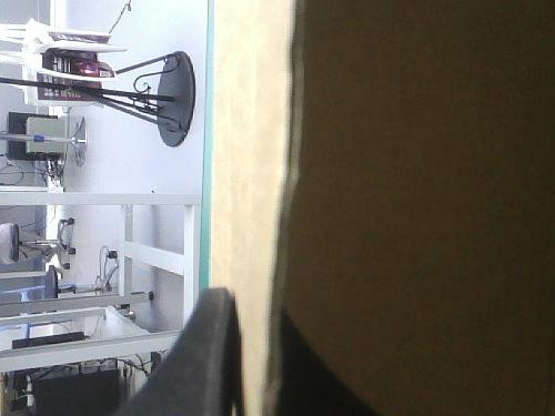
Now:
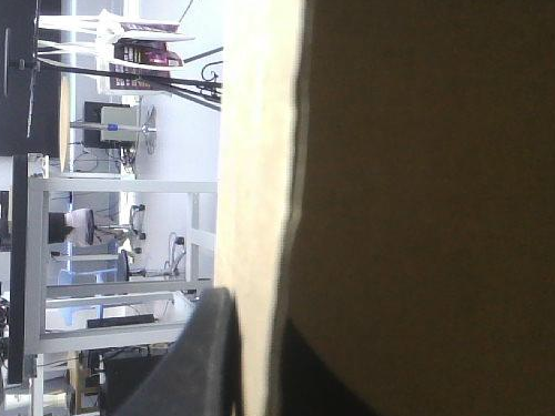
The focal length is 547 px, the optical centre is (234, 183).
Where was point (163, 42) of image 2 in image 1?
[94, 53]
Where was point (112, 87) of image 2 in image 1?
[40, 97]
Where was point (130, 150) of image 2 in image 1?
[58, 162]
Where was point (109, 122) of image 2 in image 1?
[35, 133]
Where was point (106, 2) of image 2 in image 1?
[31, 12]
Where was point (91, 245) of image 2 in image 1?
[16, 262]
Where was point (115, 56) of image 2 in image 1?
[44, 65]
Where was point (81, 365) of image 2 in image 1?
[6, 388]
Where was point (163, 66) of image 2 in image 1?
[94, 76]
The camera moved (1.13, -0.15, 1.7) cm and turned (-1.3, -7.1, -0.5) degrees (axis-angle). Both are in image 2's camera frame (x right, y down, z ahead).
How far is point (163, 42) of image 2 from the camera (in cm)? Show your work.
Same point in image 1: (94, 53)
Lens distortion: small
Corrected for the turn = (94, 53) rotated by (1.3, 7.1, 0.5) degrees = (165, 42)
Shift in x = 165 - 163 = 2 px, too small to triangulate
Depth by eye ≈ 284.2 cm
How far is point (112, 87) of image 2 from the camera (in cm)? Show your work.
Same point in image 1: (40, 97)
Lens distortion: small
Corrected for the turn = (40, 97) rotated by (1.3, 7.1, 0.5) degrees = (114, 86)
Shift in x = 114 - 112 = 2 px, too small to triangulate
Depth by eye ≈ 291.6 cm
